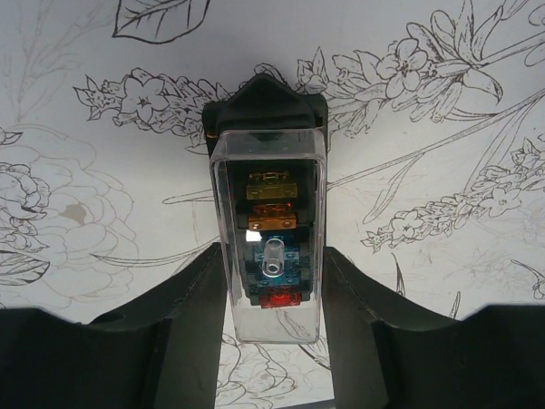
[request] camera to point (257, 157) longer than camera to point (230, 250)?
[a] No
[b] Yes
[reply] a
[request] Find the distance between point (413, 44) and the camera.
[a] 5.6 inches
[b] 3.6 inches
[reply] a
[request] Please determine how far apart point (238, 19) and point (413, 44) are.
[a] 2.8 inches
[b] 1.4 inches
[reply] a
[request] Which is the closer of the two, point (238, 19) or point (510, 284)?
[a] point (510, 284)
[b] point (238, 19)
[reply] b
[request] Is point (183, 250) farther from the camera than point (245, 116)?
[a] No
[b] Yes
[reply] b
